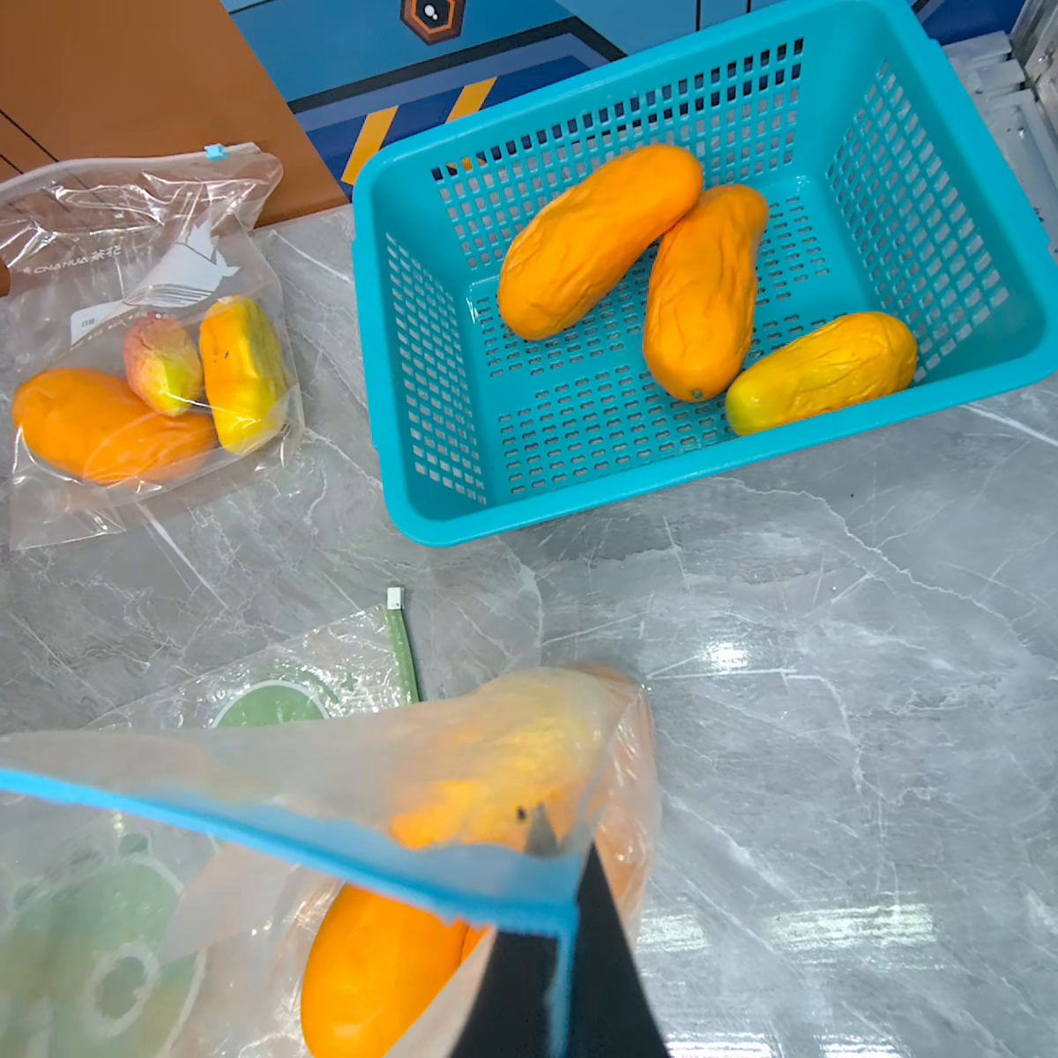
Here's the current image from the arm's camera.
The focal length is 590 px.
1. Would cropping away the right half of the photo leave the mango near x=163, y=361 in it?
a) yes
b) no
a) yes
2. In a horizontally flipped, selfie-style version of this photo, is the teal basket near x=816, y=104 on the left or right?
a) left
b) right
a) left
